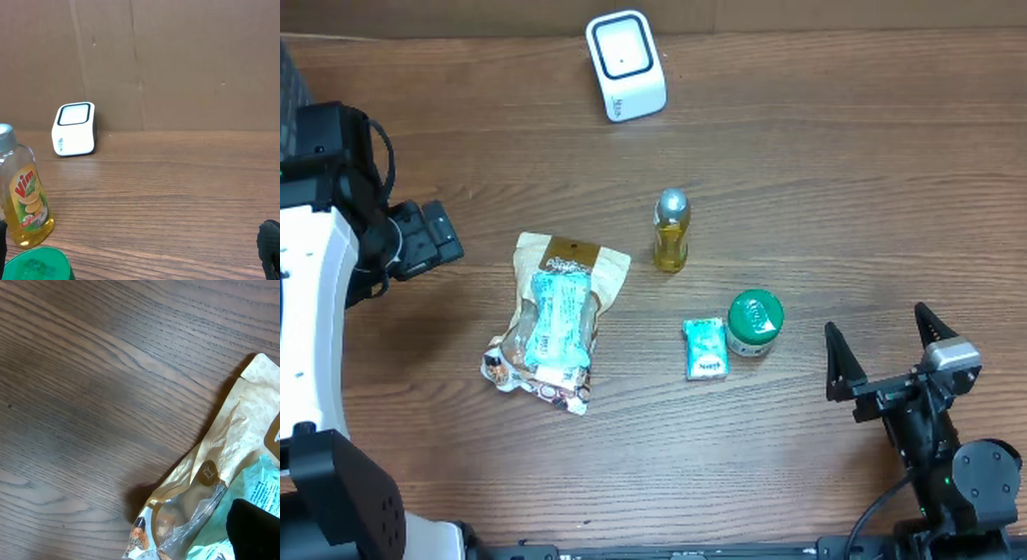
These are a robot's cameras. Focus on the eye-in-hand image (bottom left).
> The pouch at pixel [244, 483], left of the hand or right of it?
right
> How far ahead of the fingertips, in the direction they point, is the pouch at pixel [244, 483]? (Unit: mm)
approx. 88mm
